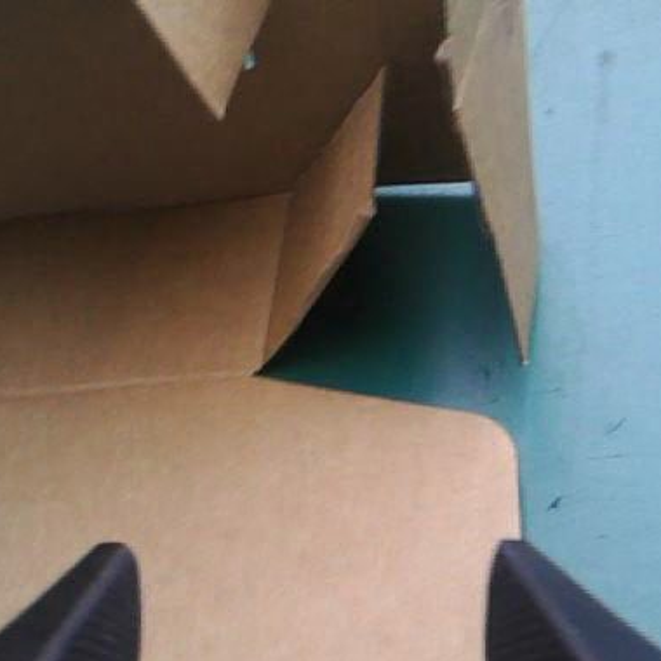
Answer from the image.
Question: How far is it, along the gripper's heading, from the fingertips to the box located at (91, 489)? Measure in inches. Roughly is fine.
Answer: roughly 7 in

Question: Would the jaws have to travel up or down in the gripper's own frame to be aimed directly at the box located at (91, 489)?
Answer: down

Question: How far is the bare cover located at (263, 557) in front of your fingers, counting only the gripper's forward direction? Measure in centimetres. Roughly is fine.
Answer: roughly 13 cm

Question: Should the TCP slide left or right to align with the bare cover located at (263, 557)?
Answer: left

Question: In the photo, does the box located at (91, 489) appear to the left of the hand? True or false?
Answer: true

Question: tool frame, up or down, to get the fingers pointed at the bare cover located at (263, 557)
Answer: down

